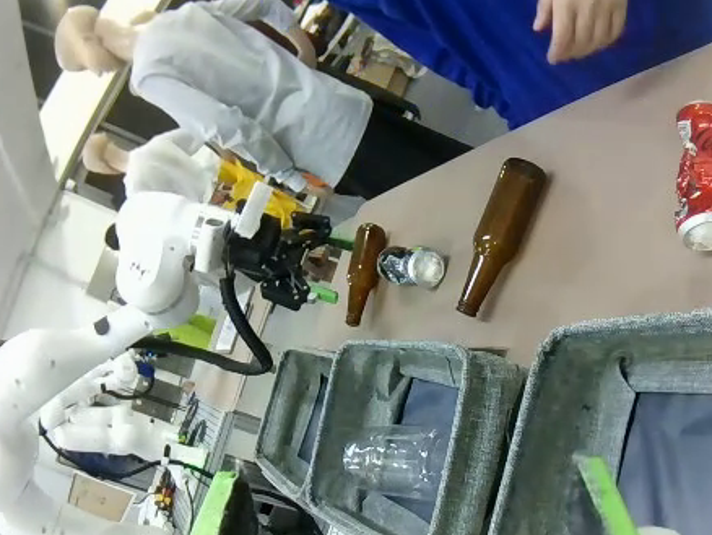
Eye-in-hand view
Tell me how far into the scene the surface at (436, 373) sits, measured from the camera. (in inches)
27.1 in
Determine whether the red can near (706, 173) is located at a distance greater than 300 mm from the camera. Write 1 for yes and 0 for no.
1
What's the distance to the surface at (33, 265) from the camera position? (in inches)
216.7 in
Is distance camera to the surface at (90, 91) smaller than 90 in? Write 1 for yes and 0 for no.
0
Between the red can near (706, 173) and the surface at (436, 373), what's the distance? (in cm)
39.0 cm
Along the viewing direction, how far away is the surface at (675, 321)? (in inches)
13.0 in
